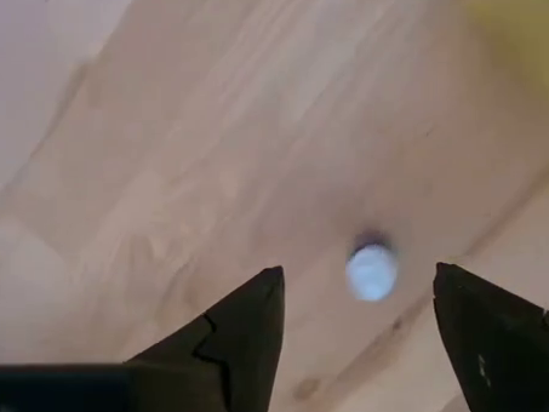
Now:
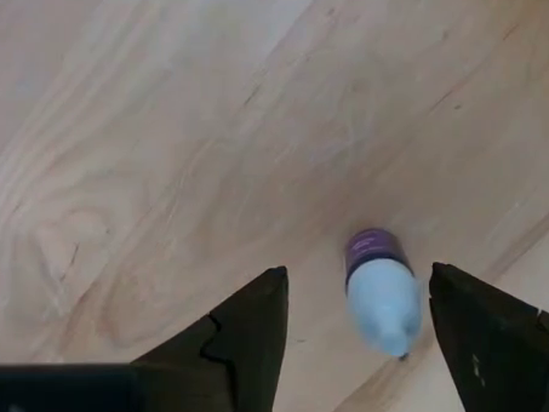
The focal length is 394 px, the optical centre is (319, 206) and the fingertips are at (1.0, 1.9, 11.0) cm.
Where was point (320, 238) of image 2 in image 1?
[336, 235]
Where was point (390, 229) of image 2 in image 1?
[386, 230]
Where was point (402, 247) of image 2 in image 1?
[394, 243]
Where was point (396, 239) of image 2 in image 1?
[390, 237]
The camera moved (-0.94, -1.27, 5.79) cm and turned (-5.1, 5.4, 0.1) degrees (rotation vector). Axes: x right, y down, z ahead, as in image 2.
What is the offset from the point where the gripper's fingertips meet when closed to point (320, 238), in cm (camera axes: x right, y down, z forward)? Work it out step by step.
In image 1: (336, 235)
Lens distortion: small
Without the rotation = (336, 235) rotated by (5.1, -5.4, -0.1) degrees = (299, 200)
Disparity in y = 200 − 238 = -38 px
Pixels from centre = 200 − 206 = -6 px
Depth = (focal length × move down − pixels from centre × move ahead) ÷ disparity = (394 × (-1.27) − (-6) × 5.79) ÷ (-38) = (-500.38 − (-34.74)) ÷ (-38) = -465.64 ÷ (-38) = 12.3 cm
Right of the camera = (x − centre x) × depth ÷ focal length = (320 − 319) × 12.3 ÷ 394 = 0.0 cm
Down from the camera = (y − centre y) × depth ÷ focal length = (238 − 206) × 12.3 ÷ 394 = 1.0 cm
From the fingertips = (right, down, depth) − fingertips = (0.0, 1.0, 12.3) − (1.0, 1.9, 11.0) = (-1.0, -0.9, 1.3) cm
Between the fingers? maybe
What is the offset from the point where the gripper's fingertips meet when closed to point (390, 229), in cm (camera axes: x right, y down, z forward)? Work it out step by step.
In image 1: (386, 230)
Lens distortion: small
Without the rotation = (386, 230) rotated by (5.1, -5.4, -0.1) degrees = (348, 195)
Disparity in x = 348 − 390 = -42 px
Pixels from centre = 348 − 319 = 29 px
Depth = (focal length × move right − pixels from centre × move ahead) ÷ disparity = (394 × (-0.94) − 29 × 5.79) ÷ (-42) = (-370.36 − 167.91) ÷ (-42) = -538.27 ÷ (-42) = 12.8 cm
Right of the camera = (x − centre x) × depth ÷ focal length = (390 − 319) × 12.8 ÷ 394 = 2.3 cm
Down from the camera = (y − centre y) × depth ÷ focal length = (229 − 206) × 12.8 ÷ 394 = 0.7 cm
From the fingertips = (right, down, depth) − fingertips = (2.3, 0.7, 12.8) − (1.0, 1.9, 11.0) = (1.3, -1.2, 1.8) cm
Between the fingers? no
